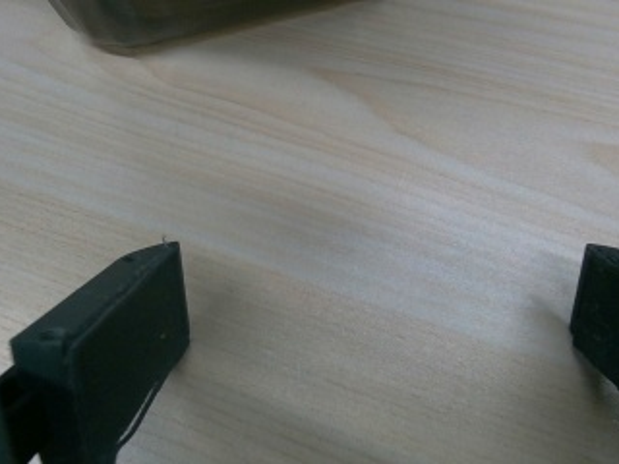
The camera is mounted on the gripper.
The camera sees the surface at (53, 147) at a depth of 13.1 cm.
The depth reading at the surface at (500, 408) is 8.8 cm.
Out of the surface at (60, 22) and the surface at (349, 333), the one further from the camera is the surface at (60, 22).
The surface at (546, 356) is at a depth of 9.2 cm.
